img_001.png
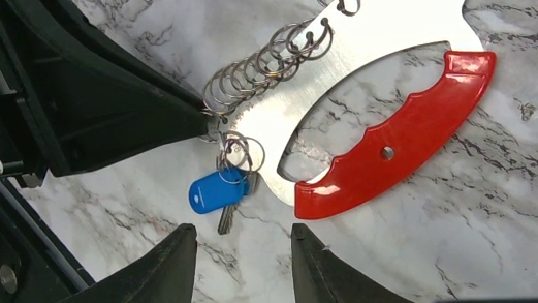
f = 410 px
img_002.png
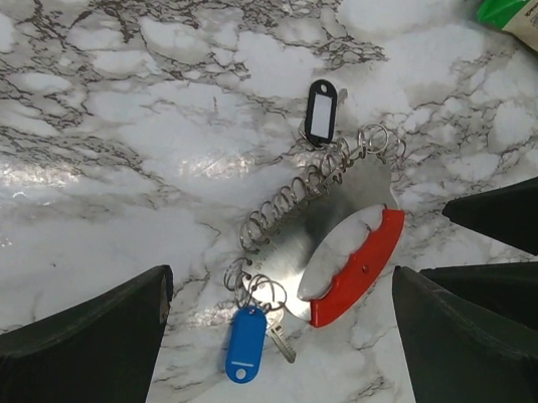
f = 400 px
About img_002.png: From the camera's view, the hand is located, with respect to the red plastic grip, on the left.
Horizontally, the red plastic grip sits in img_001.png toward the right.
